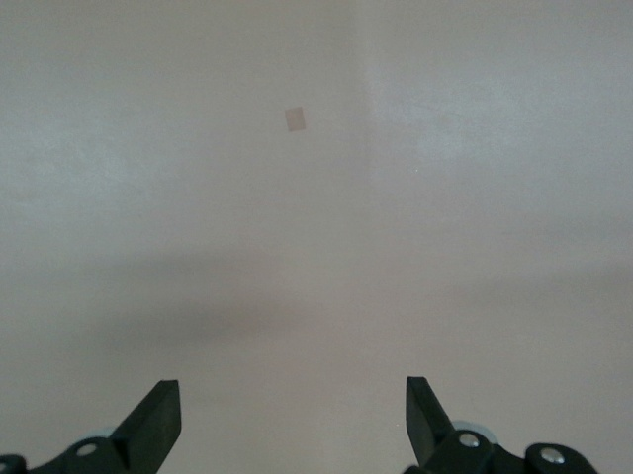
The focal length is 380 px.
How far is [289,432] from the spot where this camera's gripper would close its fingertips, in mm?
480

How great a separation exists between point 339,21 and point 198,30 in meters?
0.182

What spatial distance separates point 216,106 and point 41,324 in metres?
0.406

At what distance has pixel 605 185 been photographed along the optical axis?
0.524 meters

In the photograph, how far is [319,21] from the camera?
1.602 ft

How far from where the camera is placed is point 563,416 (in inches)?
22.87

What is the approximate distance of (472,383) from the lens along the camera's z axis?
57.1 cm

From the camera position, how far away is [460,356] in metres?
0.564

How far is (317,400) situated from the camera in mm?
575

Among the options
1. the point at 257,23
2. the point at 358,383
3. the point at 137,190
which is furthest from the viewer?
the point at 358,383

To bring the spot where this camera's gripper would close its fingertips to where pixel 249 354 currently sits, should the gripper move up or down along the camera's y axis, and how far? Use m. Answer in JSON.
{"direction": "down", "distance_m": 0.104}

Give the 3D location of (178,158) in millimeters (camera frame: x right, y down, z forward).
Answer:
(-191, -112, 516)

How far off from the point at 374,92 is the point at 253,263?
0.283 metres

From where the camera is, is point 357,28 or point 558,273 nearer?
point 357,28

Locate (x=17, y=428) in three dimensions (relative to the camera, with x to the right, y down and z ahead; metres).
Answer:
(-0.458, 0.284, 0.578)

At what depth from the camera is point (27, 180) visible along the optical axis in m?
0.520

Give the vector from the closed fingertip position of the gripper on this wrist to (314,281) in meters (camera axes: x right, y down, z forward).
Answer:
(0.002, -0.005, 0.381)

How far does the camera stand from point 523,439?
1.927 feet

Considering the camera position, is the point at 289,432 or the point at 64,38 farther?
the point at 289,432

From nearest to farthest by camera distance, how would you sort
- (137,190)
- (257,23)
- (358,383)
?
(257,23)
(137,190)
(358,383)

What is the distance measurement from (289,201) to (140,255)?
0.223 meters

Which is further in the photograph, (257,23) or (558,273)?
(558,273)

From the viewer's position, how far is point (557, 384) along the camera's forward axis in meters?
0.572

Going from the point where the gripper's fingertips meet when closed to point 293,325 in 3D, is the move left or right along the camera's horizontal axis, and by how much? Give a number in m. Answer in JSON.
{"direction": "left", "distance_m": 0.028}

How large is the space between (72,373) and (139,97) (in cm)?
41.4

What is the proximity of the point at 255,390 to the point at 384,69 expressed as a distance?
48.9 cm

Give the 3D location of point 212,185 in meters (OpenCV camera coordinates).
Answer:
(-0.146, -0.077, 0.522)
